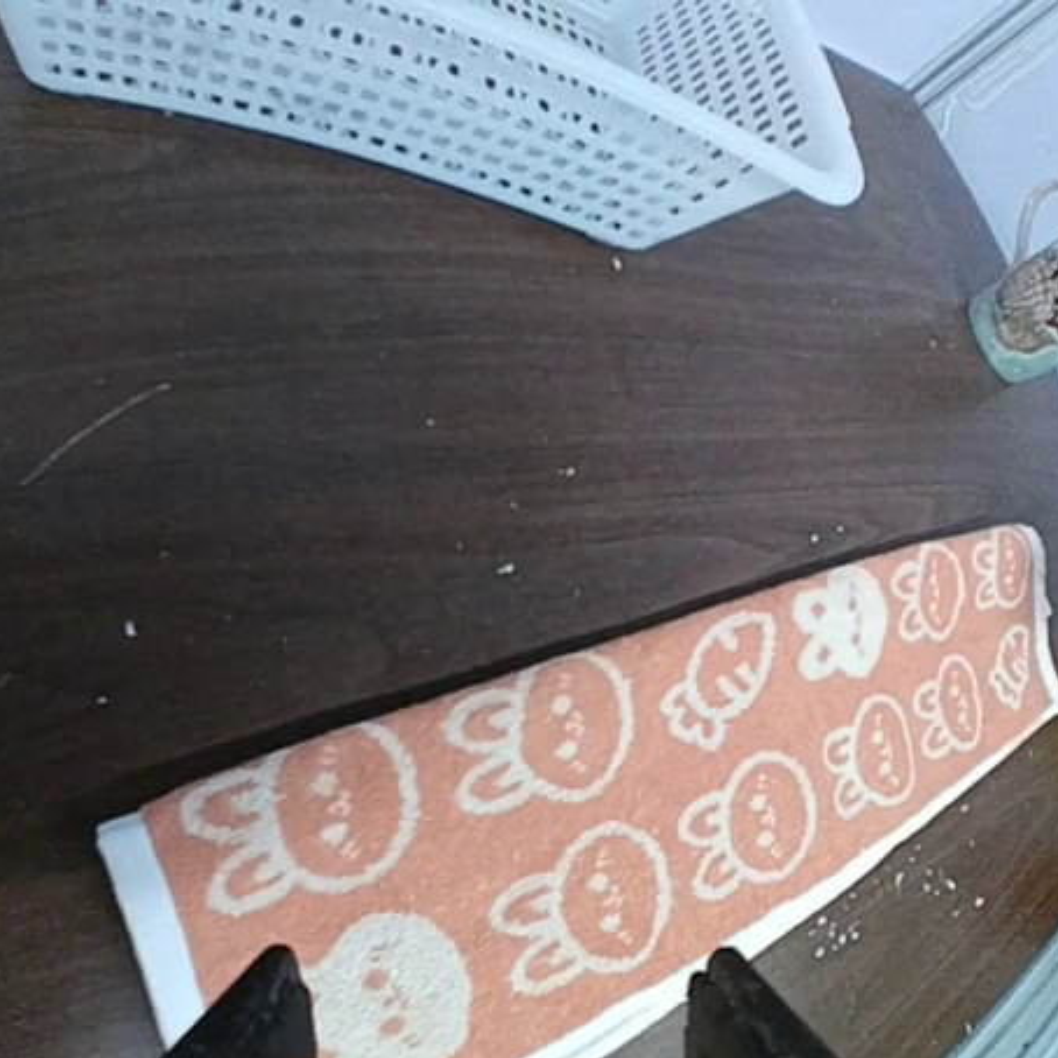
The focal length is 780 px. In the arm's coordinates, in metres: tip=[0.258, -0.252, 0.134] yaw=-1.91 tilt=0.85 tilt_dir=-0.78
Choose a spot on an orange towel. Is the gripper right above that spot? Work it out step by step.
Orange towel: pixel (502, 868)
Going straight down, the gripper lands at: (308, 904)
Offset right in the image ≈ 0.059 m
Offset up in the image ≈ 0.010 m
Image right, in the arm's axes = (cos(yaw), sin(yaw)) = (cos(-1.91), sin(-1.91)) = (-0.333, -0.943)
Image up, in the arm's axes = (-sin(yaw), cos(yaw)) = (0.943, -0.333)
Move = offset right × image right + offset up × image up = 0.059 × (-0.333, -0.943) + 0.010 × (0.943, -0.333) = (-0.010, -0.059) m
New position = tip + move = (0.258, -0.252) + (-0.010, -0.059) = (0.248, -0.311) m
Length of the move = √((-0.010)² + (-0.059)²) = 0.060 m
Lined up (within 0.02 m)? 0.060 ≥ 0.02, so no
